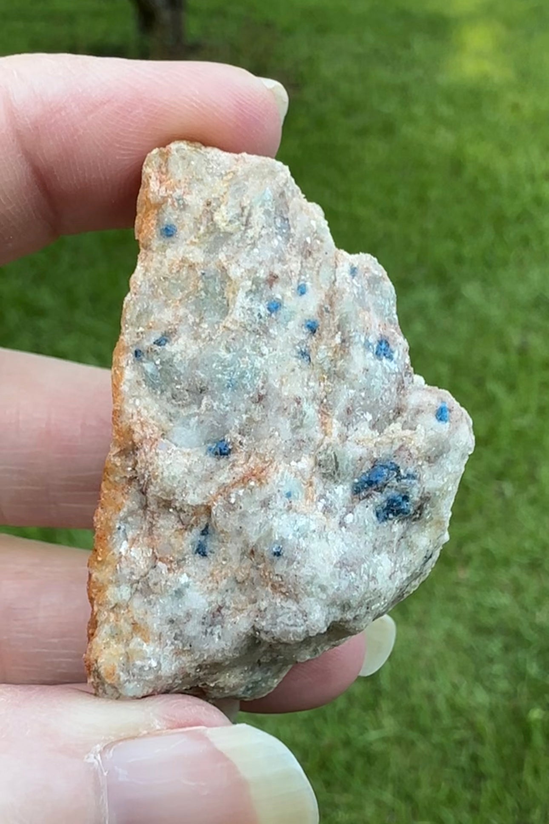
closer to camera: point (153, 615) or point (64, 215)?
point (153, 615)

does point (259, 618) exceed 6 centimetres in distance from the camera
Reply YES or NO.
YES

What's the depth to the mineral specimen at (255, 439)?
approx. 15.8 centimetres

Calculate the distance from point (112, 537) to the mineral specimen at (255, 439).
approx. 2.0 centimetres

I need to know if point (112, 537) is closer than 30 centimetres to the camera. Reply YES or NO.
YES

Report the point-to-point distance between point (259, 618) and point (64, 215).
approx. 7.1 centimetres

